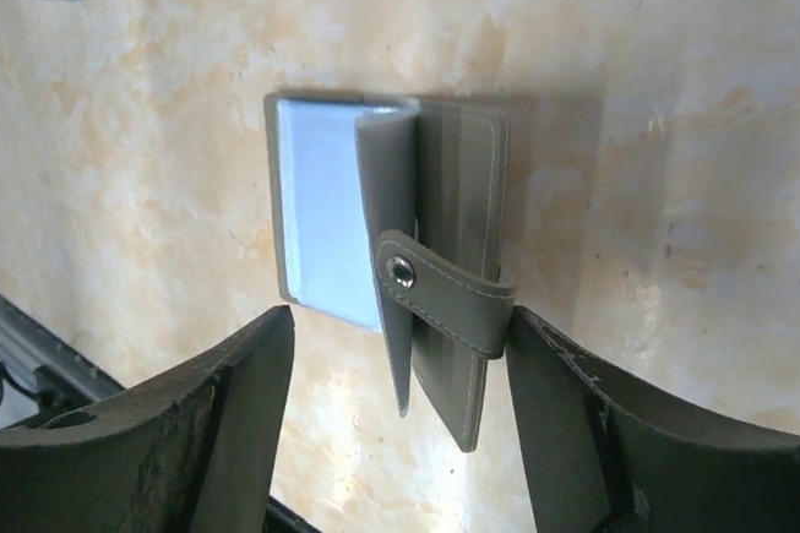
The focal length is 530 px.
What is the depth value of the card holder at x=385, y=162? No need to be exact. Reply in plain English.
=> Approximately 16 centimetres.
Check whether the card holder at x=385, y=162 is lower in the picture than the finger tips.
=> No.
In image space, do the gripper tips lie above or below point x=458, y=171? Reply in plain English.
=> The gripper tips appear below point x=458, y=171 in the photo.
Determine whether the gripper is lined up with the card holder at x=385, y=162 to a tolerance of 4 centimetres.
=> Yes
